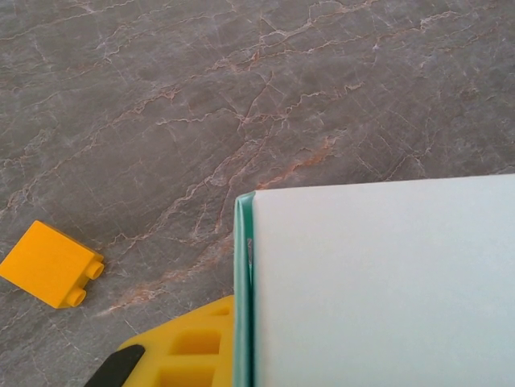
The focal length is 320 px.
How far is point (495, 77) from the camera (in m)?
0.247
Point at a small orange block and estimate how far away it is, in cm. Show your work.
Position in the image: (50, 264)
Edges: (16, 245), (84, 286)
Span in the image = sqrt((84 - 16)^2 + (286 - 245)^2) = 79 px
Real span: about 4.1 cm
Distance = focal length * real span / span in the image = 320 * 4.1 / 79 = 16.6 cm
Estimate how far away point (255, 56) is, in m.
0.233
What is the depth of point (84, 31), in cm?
22.6
